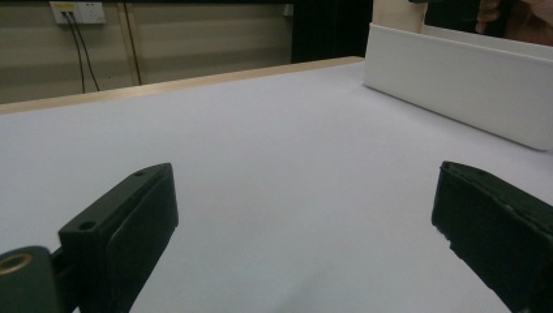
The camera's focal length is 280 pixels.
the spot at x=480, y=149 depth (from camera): 32 cm.
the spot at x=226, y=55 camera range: 161 cm.
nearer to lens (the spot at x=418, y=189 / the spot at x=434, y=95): The spot at x=418, y=189.
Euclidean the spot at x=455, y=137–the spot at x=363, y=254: 23 cm.
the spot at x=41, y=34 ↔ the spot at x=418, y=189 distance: 141 cm.
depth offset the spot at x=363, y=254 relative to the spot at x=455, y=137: -15 cm.
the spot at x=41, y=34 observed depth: 107 cm.
